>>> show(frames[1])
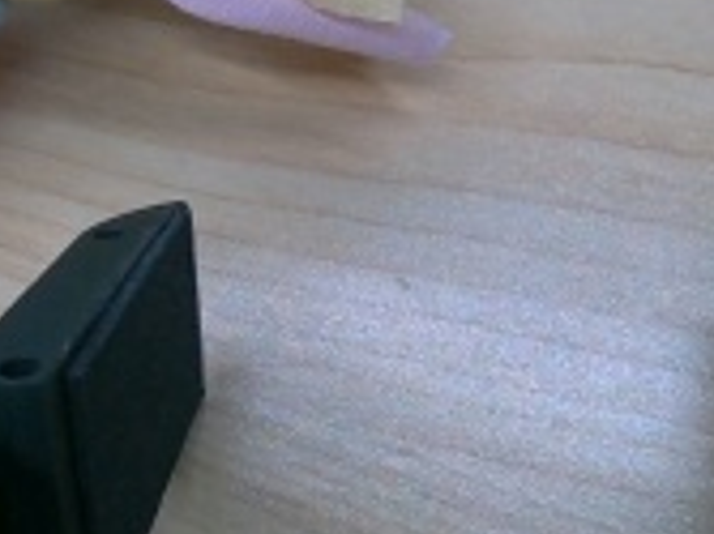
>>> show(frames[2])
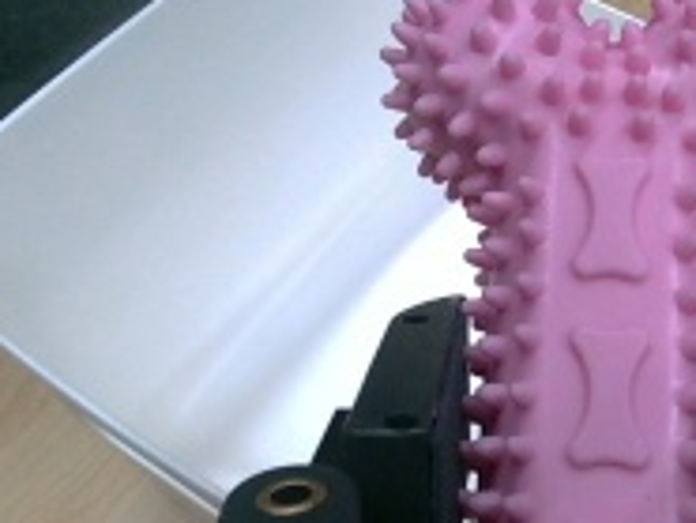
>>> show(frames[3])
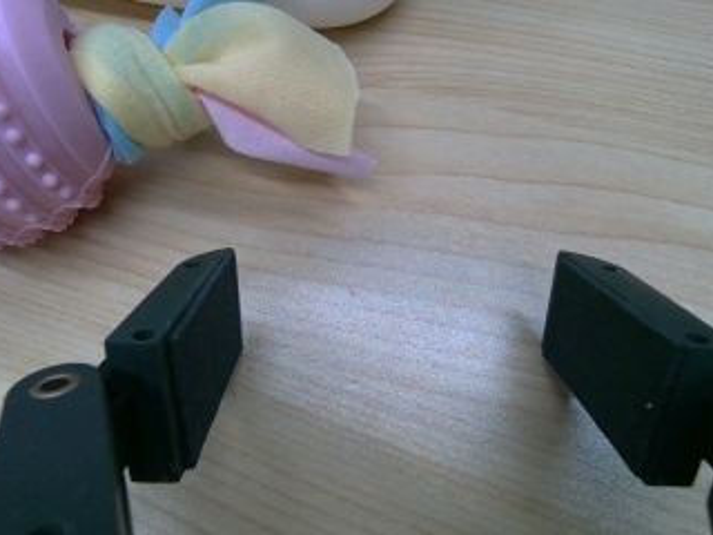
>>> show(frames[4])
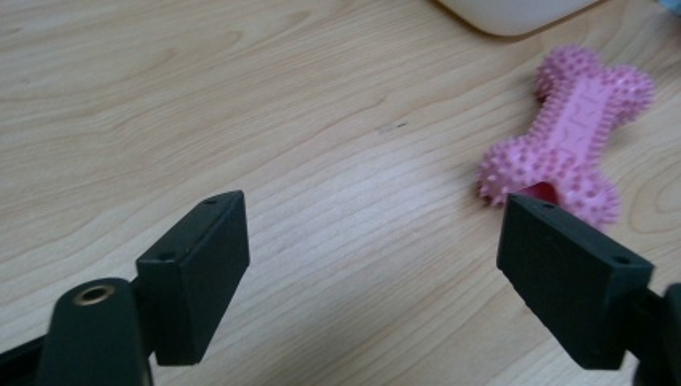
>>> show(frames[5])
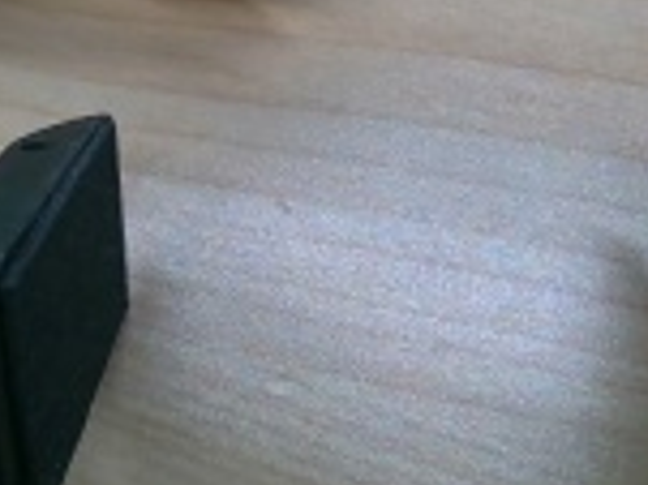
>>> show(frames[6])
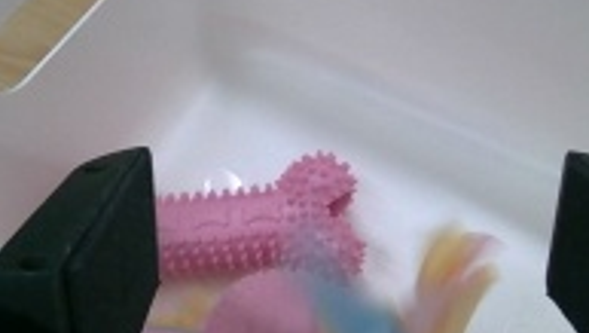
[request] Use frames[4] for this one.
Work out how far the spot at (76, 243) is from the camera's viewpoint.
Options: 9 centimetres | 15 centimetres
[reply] 15 centimetres
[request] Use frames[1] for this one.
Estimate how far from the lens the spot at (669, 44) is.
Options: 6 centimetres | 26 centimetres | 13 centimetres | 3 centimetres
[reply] 13 centimetres
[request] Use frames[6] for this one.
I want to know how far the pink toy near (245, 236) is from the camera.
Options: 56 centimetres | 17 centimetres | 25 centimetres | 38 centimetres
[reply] 25 centimetres
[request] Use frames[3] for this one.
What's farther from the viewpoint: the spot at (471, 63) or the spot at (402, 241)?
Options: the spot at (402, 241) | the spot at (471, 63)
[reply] the spot at (471, 63)
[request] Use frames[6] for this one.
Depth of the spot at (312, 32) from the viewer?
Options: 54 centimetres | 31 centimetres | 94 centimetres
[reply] 31 centimetres
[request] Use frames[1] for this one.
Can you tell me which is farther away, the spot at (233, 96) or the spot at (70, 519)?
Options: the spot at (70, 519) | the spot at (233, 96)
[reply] the spot at (233, 96)
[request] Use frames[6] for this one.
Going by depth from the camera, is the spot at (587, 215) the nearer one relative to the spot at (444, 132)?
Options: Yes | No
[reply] Yes
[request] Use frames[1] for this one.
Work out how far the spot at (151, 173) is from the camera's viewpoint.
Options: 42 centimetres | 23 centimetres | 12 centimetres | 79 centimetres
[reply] 12 centimetres
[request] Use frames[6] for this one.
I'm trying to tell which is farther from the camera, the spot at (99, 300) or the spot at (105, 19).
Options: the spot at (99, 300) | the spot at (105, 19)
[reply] the spot at (105, 19)
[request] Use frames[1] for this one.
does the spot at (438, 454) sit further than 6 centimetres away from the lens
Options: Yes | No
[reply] Yes
